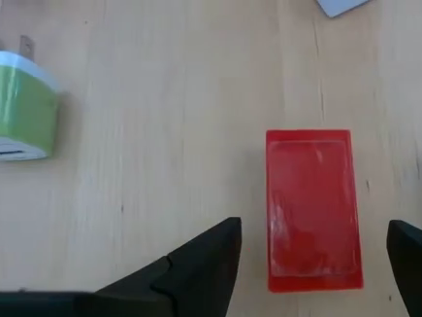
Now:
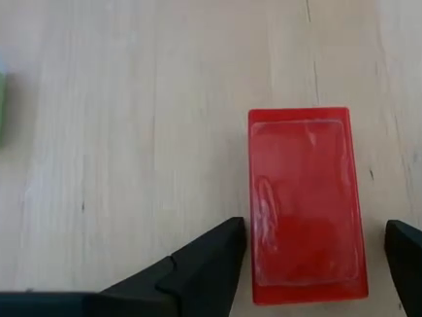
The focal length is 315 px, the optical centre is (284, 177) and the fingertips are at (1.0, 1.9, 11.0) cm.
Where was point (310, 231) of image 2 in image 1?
[317, 232]
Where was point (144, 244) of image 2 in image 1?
[174, 242]
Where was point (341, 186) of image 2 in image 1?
[343, 196]
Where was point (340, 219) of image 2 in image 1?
[342, 223]
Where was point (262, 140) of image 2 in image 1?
[278, 156]
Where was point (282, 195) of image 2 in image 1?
[294, 202]
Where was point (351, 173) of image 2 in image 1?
[351, 185]
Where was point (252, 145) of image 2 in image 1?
[269, 160]
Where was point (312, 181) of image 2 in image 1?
[319, 191]
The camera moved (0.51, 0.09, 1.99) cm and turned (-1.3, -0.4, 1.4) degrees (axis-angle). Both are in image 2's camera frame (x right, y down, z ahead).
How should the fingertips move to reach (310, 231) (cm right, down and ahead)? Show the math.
Same point in image 1: (317, 232)
Lens distortion: small
Without the rotation = (317, 232) rotated by (1.3, 0.4, -1.4) degrees = (320, 224)
Shift in x = 320 - 310 = 10 px
Pixels from centre = 320 - 284 = 36 px
Depth = (focal length · move right - pixels from centre · move ahead) / shift = (315 · 0.51 - 36 · 1.99) / 10 = (160.65 - 71.64) / 10 = 89.01 / 10 = 8.9 cm
Right of the camera = (x - centre x) · depth / focal length = (310 - 284) · 8.9 / 315 = 0.7 cm
Down from the camera = (y - centre y) · depth / focal length = (231 - 177) · 8.9 / 315 = 1.5 cm
Offset = (right, down, depth) - fingertips = (0.7, 1.5, 8.9) - (1.0, 1.9, 11.0) = (-0.3, -0.4, -2.1) cm
Would closing now pinch that exact spot? maybe
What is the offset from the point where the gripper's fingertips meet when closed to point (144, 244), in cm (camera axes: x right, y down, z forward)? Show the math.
Same point in image 1: (174, 242)
Lens distortion: small
Without the rotation = (174, 242) rotated by (1.3, 0.4, -1.4) degrees = (178, 237)
Shift in x = 178 - 144 = 34 px
Pixels from centre = 178 - 284 = -106 px
Depth = (focal length · move right - pixels from centre · move ahead) / shift = (315 · 0.51 - (-106) · 1.99) / 34 = (160.65 - (-210.94)) / 34 = 371.59 / 34 = 10.9 cm
Right of the camera = (x - centre x) · depth / focal length = (144 - 284) · 10.9 / 315 = -4.8 cm
Down from the camera = (y - centre y) · depth / focal length = (244 - 177) · 10.9 / 315 = 2.3 cm
Offset = (right, down, depth) - fingertips = (-4.8, 2.3, 10.9) - (1.0, 1.9, 11.0) = (-5.8, 0.4, -0.1) cm
Would closing now pinch that exact spot? no
